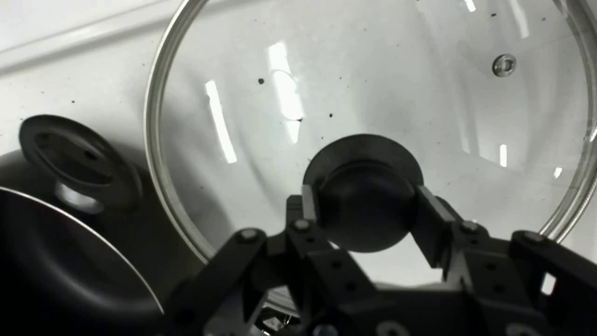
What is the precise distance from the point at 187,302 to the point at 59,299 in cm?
37.1

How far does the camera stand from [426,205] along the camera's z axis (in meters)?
0.147

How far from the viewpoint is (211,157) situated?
1.088 ft

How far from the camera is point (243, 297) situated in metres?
0.103

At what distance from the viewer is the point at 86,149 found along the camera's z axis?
22.2 centimetres

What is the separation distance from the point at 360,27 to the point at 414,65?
2.09 inches

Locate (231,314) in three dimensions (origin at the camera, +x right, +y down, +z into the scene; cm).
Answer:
(-1.9, 3.9, 9.2)

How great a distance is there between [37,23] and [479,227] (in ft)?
1.221

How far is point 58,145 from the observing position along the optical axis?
0.224m

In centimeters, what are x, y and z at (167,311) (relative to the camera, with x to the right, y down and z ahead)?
(-3.4, 3.6, 8.7)

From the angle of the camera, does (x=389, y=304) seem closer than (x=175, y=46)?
Yes

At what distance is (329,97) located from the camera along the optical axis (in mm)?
293

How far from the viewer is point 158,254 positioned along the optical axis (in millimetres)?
294

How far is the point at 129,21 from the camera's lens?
288mm

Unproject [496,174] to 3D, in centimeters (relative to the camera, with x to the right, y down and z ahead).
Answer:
(17.2, 0.5, 29.9)

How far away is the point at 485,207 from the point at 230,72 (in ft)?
0.837

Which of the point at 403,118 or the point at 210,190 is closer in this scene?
the point at 403,118

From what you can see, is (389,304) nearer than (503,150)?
Yes

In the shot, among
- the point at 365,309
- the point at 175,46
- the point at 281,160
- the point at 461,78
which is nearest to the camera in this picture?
the point at 365,309

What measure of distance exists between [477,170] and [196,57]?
0.263 meters

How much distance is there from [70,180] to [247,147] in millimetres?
143

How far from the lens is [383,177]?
0.490 feet

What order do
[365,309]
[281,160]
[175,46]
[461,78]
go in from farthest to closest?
[281,160], [461,78], [175,46], [365,309]
